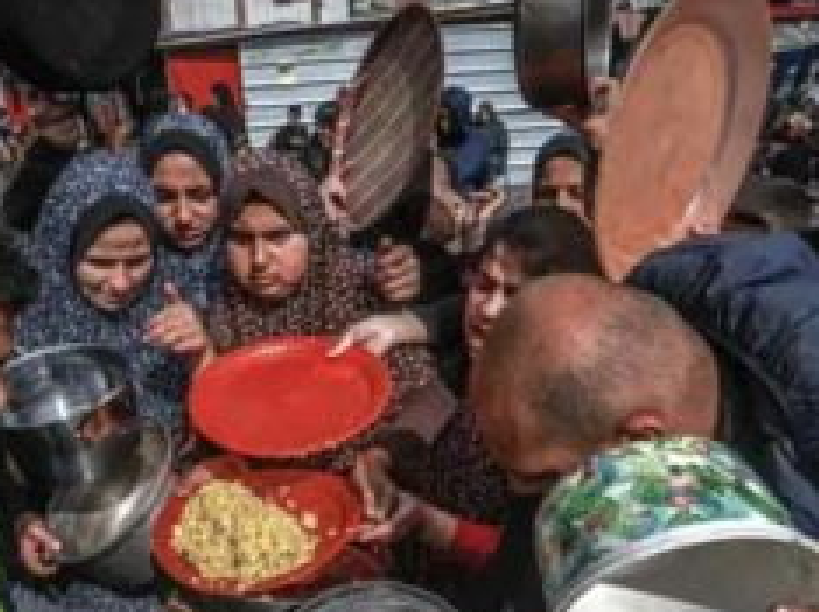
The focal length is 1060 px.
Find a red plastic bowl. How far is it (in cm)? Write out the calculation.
Pixel: (285, 494)
Endpoints: (152, 547), (358, 505)
Apparent span = sqrt((358 - 152)^2 + (547 - 505)^2) = 210 px
Actual span ≈ 29.0 cm
Distance = focal length * actual span / apparent span = 1060 * 29.0 / 210 = 146.4 cm
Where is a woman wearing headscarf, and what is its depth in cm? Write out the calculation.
Pixel: (309, 288)
Endpoints: (232, 173), (425, 438)
Apparent span = sqrt((425 - 232)^2 + (438 - 173)^2) = 328 px
Actual span ≈ 52.1 cm
Distance = focal length * actual span / apparent span = 1060 * 52.1 / 328 = 168.4 cm
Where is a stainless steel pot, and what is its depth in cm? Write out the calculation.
Pixel: (71, 424)
Endpoints: (57, 347), (89, 508)
Apparent span = sqrt((89 - 57)^2 + (508 - 347)^2) = 164 px
Actual span ≈ 22.3 cm
Distance = focal length * actual span / apparent span = 1060 * 22.3 / 164 = 144.1 cm
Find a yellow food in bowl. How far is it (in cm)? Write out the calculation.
Pixel: (239, 536)
Endpoints: (180, 522), (316, 550)
Apparent span = sqrt((316 - 180)^2 + (550 - 522)^2) = 139 px
Actual span ≈ 17.8 cm
Distance = focal length * actual span / apparent span = 1060 * 17.8 / 139 = 135.7 cm
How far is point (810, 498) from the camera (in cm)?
87.1
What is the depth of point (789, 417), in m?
0.879
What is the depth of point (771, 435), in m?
0.897
